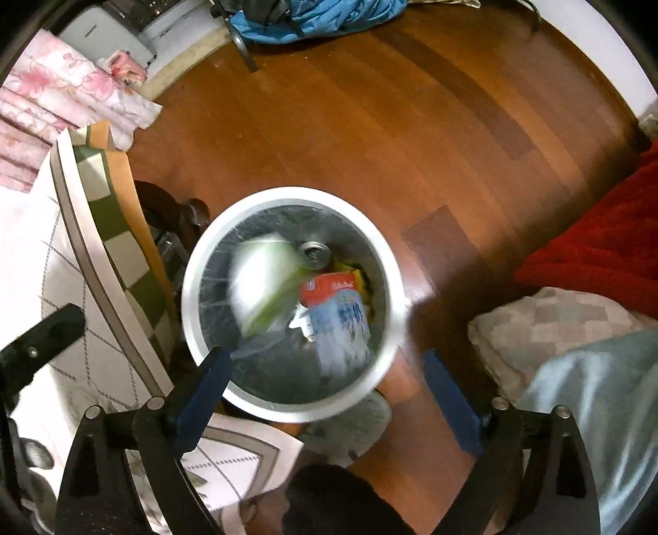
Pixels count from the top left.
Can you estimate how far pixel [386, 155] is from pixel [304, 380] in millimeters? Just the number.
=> 481
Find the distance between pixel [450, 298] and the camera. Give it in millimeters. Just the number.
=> 467
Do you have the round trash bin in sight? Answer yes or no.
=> Yes
